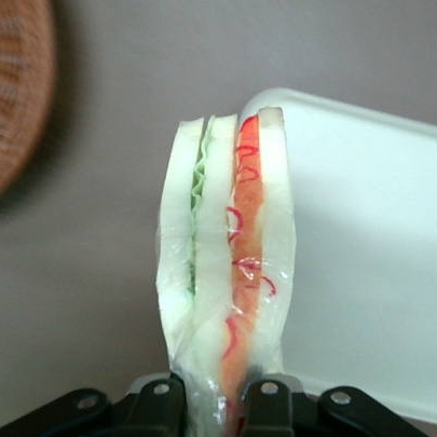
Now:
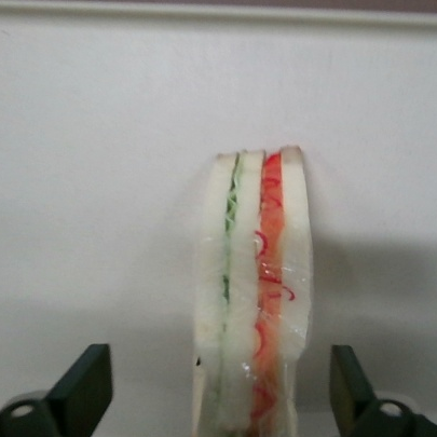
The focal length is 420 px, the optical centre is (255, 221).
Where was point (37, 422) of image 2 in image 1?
on the gripper
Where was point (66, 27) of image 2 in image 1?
[351, 115]
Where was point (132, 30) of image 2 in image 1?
[394, 126]
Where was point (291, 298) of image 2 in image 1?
moved
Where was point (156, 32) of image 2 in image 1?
[409, 131]
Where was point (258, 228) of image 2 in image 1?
moved
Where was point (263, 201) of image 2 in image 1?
moved
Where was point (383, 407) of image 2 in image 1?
on the gripper
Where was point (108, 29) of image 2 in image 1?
[379, 123]
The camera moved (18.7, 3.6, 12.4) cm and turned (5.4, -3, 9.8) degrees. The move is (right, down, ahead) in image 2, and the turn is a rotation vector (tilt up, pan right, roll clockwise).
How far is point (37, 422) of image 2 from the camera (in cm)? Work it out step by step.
Same point in image 1: it moves with the camera, so can't triangulate
Estimated depth ≈ 10.3 cm
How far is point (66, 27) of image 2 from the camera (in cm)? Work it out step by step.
Same point in image 1: (351, 115)
Lens distortion: small
With the camera's turn undone = (351, 115) rotated by (-5.4, 3, -9.8) degrees = (356, 139)
Shift in x = 356 - 66 = 290 px
Pixels from centre = 356 - 255 = 101 px
Depth = (focal length * move right - pixels from centre * move ahead) / shift = (420 * 18.7 - 101 * 12.4) / 290 = (7854 - 1252.4) / 290 = 6601.6 / 290 = 22.8 cm
